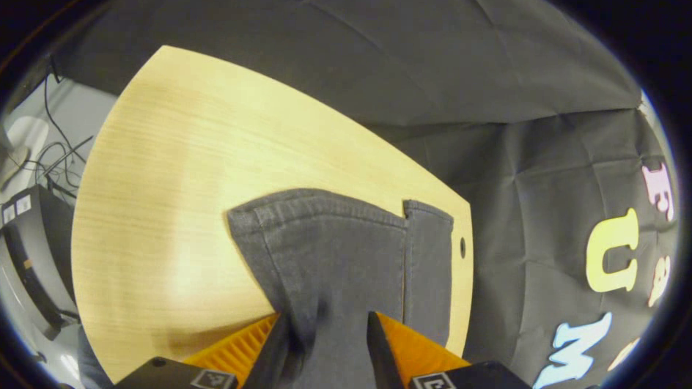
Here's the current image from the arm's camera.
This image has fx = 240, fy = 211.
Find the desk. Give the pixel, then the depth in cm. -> (x=169, y=184), 11.6cm
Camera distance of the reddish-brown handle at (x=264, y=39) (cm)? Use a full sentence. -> I can't tell, because I don't see any reddish-brown handle.
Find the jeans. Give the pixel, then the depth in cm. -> (x=338, y=264), 19.9cm
